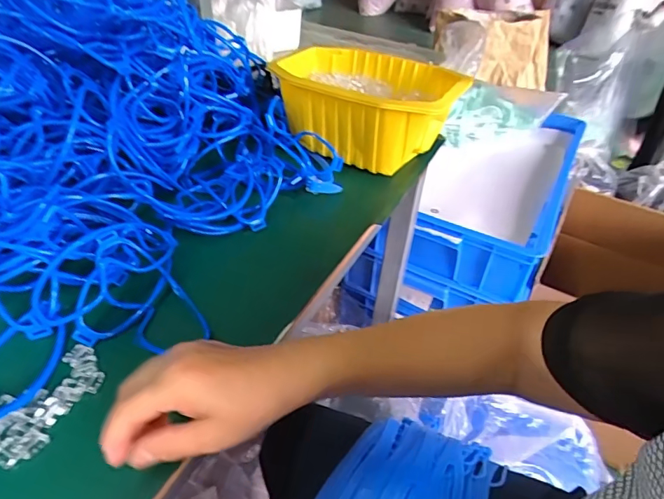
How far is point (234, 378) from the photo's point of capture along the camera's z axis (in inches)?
11.38

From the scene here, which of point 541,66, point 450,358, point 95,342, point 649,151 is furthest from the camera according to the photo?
point 649,151

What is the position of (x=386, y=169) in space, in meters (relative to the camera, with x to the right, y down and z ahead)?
(0.073, -0.107, 0.618)

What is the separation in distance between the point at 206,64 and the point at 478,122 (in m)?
0.75

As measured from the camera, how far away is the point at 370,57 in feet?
2.28

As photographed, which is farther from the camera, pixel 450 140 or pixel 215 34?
pixel 450 140

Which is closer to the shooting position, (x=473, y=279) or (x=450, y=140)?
(x=473, y=279)

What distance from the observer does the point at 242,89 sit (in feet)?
2.13

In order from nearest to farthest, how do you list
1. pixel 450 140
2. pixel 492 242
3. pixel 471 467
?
pixel 471 467, pixel 492 242, pixel 450 140

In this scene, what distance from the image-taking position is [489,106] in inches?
45.71

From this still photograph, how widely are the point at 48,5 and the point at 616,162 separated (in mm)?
2382

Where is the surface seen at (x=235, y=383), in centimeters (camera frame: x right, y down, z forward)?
(-6.0, 8.3, 28.8)

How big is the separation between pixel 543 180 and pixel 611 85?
2.704 feet

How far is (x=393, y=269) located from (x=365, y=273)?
0.13 m

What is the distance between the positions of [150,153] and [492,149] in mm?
924

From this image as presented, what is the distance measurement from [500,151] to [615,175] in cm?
71.4

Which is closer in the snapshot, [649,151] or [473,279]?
[473,279]

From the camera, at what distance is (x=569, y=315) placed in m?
0.33

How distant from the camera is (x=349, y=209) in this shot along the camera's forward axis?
0.62 m

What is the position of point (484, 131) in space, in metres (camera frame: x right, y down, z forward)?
(0.379, -0.293, 1.151)

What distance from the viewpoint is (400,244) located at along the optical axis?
3.030 ft

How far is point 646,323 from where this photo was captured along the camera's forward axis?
28.1cm

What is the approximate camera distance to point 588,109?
189.3 centimetres
